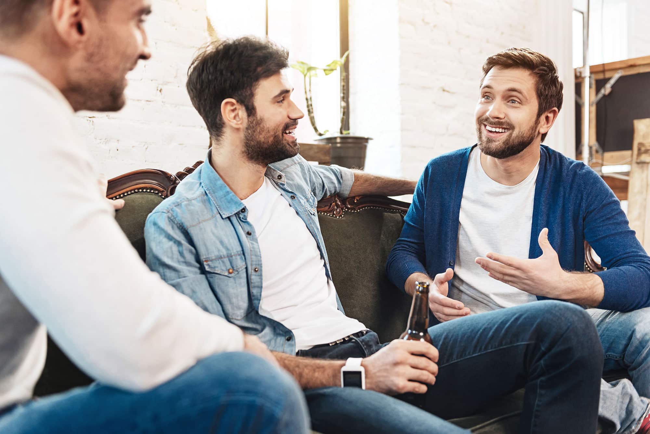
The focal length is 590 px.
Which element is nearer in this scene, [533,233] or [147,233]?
[147,233]

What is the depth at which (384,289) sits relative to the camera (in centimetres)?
196

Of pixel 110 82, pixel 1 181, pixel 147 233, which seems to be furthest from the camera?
pixel 147 233

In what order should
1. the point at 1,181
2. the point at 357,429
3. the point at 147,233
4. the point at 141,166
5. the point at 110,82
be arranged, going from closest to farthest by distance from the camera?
1. the point at 1,181
2. the point at 110,82
3. the point at 357,429
4. the point at 147,233
5. the point at 141,166

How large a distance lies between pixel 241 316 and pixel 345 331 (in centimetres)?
27

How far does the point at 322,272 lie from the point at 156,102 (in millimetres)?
1213

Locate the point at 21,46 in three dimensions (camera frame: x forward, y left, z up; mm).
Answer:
(744, 383, 215)

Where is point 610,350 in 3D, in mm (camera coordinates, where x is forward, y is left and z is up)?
(1628, -787, -368)

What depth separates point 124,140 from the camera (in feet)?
7.68

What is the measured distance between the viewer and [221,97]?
1632 millimetres

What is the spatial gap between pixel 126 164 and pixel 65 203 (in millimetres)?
1800

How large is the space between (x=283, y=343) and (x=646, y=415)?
37.0 inches

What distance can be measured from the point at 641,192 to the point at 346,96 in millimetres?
1731

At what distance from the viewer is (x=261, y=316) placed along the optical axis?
146 centimetres

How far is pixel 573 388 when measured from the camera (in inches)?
48.2

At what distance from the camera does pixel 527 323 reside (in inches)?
50.3

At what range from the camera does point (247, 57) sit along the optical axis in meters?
1.63

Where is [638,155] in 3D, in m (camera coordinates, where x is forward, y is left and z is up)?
(3.12, -1.66, 0.33)

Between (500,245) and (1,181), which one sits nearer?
(1,181)

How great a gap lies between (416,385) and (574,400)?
1.11 feet

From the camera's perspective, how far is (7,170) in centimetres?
64

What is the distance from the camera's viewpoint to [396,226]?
2.07 meters

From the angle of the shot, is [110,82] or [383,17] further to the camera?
[383,17]
